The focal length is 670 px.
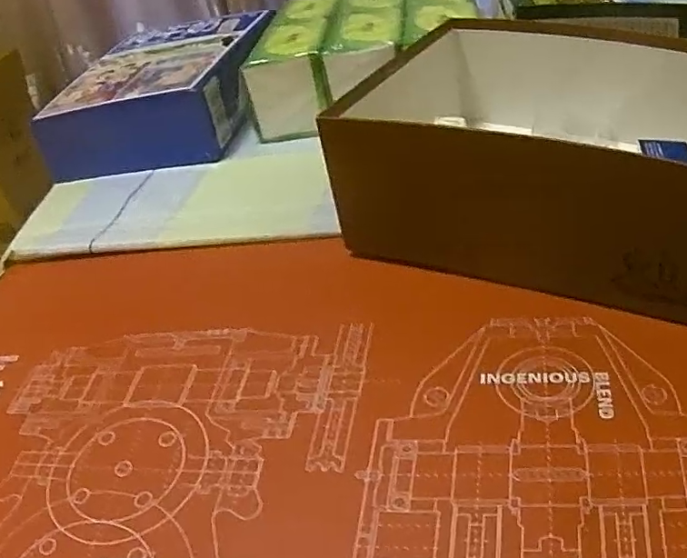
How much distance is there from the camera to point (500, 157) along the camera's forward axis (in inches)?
16.22

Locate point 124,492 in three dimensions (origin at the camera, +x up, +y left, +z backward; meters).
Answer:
(-0.125, 0.136, -0.386)

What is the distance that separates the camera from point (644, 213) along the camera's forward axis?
0.38 meters

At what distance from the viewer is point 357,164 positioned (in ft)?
1.56

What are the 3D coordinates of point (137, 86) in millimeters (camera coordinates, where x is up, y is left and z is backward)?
(221, 227, -716)

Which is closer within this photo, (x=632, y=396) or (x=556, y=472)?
(x=556, y=472)

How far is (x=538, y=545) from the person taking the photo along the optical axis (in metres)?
0.30

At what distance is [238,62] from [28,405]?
18.40 inches

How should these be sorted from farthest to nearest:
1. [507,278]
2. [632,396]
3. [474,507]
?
1. [507,278]
2. [632,396]
3. [474,507]

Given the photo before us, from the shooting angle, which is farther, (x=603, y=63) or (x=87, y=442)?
(x=603, y=63)

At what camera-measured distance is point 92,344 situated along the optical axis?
51.5 centimetres

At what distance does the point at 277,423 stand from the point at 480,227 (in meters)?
0.19

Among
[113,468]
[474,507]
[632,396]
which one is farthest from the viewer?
[113,468]

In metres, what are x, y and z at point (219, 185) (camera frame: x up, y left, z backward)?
(0.096, 0.124, -0.675)

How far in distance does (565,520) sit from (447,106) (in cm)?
44.2

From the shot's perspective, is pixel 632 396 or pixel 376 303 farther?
pixel 376 303

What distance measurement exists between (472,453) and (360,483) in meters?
0.06

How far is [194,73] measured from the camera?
708mm

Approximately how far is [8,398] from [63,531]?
15.8cm

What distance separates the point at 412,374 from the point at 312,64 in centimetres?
38.3

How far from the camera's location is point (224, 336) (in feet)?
1.60

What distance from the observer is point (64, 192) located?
0.75 meters

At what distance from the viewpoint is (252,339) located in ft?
1.57
